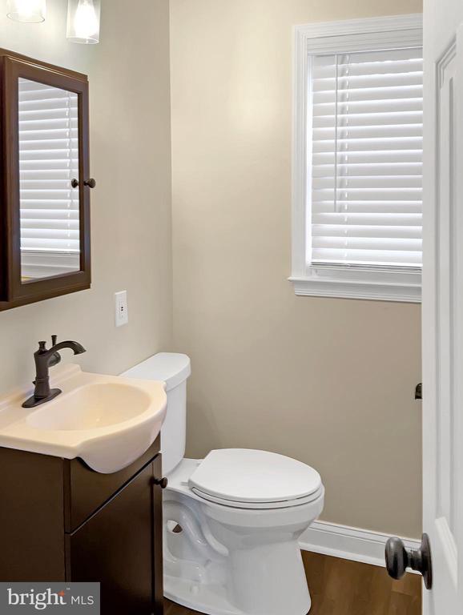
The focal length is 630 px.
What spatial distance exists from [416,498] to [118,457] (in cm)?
145

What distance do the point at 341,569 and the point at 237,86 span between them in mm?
2001

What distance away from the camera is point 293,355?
2.64 metres

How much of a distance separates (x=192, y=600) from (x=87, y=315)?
3.59ft

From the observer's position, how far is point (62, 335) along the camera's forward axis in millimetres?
1997

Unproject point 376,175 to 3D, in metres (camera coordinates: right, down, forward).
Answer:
(0.56, -0.51, 2.44)

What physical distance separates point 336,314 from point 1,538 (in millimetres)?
1503

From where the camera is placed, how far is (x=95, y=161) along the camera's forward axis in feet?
7.01

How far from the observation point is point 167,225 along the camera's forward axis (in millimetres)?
2721

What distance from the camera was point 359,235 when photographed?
2.49 m

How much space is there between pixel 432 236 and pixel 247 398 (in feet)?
6.44

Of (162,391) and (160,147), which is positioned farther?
(160,147)

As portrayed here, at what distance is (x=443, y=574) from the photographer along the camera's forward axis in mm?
771

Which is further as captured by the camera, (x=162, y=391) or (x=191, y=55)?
(x=191, y=55)

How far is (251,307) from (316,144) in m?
0.72

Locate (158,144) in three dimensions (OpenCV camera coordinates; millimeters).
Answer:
(-302, -671, 2586)

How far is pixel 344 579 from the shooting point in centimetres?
246

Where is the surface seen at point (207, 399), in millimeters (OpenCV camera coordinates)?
(-105, 409, 2805)

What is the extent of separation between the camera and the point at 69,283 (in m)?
1.86

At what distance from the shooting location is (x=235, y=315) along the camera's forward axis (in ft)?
8.87

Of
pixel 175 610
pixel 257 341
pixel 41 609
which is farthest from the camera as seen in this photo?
pixel 257 341

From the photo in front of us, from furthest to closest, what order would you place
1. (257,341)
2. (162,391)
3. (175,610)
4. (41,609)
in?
1. (257,341)
2. (175,610)
3. (162,391)
4. (41,609)

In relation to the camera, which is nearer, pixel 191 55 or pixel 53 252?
pixel 53 252
